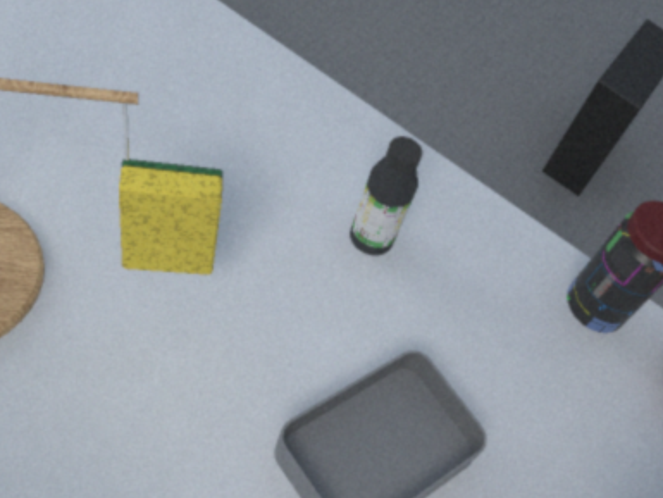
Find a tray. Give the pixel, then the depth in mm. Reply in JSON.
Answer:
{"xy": [377, 447], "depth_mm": 675}

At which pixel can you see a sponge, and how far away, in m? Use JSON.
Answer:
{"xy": [169, 216], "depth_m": 0.593}

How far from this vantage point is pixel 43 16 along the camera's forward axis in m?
0.88

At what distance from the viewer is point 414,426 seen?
691mm

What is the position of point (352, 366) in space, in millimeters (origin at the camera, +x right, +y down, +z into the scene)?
(19, 105, 718)

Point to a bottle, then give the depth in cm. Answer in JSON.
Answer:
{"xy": [386, 197], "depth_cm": 71.4}

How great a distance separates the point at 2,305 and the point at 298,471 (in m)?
0.27

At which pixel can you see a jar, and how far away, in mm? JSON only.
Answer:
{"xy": [631, 266], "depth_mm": 694}

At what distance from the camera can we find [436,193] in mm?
849

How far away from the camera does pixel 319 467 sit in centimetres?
65.7

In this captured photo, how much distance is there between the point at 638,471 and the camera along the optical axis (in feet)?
2.32

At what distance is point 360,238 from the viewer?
2.544 ft

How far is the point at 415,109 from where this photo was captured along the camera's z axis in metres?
2.22

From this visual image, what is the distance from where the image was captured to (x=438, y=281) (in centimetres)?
78.6

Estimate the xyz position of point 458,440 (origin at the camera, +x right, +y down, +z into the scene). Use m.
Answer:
(0.112, 0.169, 0.691)
